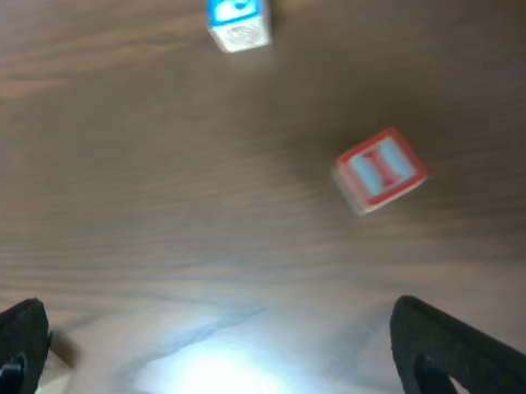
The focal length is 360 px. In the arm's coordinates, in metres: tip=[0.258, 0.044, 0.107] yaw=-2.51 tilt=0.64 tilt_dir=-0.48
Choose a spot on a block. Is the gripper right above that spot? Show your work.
Block: pixel (247, 29)
Going straight down, the gripper lands at: (278, 281)
Error right in the picture ≈ -0.012 m
Error up in the picture ≈ 0.148 m
Picture right, in the arm's axes = (cos(yaw), sin(yaw)) = (cos(-2.51), sin(-2.51)) = (-0.807, -0.590)
Picture up, in the arm's axes = (-sin(yaw), cos(yaw)) = (0.590, -0.807)
Move = error right × picture right + error up × picture up = -0.012 × (-0.807, -0.590) + 0.148 × (0.590, -0.807) = (0.097, -0.112) m
Goal = tip + move = (0.258, 0.044) + (0.097, -0.112) = (0.355, -0.068) m
Distance to move = √(0.097² + (-0.112)²) = 0.148 m
Lined up (within 0.02 m)? 0.148 ≥ 0.02, so no
